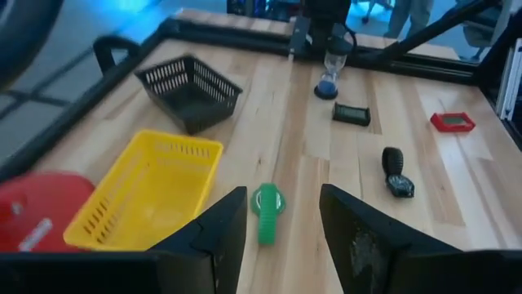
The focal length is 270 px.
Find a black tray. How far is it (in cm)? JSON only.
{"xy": [189, 82], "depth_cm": 50.5}
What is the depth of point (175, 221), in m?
0.32
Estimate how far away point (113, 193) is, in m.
0.29
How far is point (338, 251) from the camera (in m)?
0.09
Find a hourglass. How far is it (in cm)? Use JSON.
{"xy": [331, 73], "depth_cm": 49.6}
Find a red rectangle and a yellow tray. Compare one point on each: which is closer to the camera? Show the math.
Red rectangle: at (453, 122), depth ~ 45.6 cm
Yellow tray: at (147, 192), depth ~ 34.0 cm
Depths: 34.0 < 45.6
Closer: yellow tray
